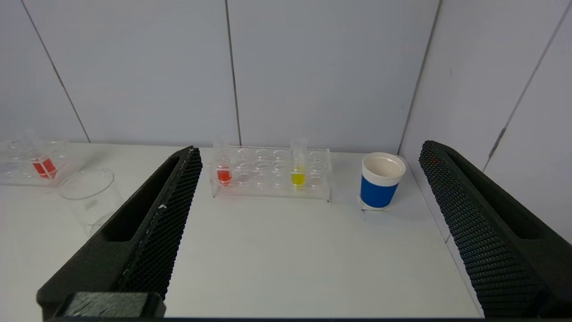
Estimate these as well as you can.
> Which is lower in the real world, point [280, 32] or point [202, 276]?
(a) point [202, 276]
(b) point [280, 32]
a
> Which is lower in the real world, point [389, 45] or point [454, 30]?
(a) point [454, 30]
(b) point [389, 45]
b
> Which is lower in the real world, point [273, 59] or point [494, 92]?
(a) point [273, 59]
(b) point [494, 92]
a
